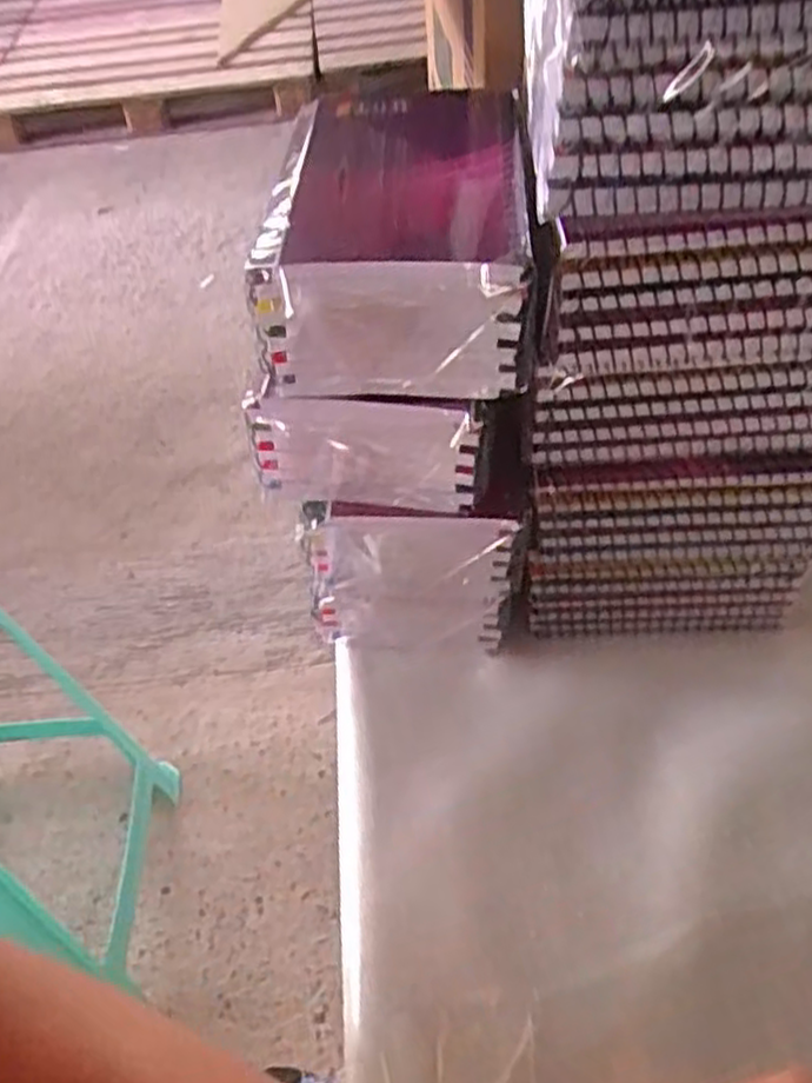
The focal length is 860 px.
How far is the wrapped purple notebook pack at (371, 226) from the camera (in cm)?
33.1
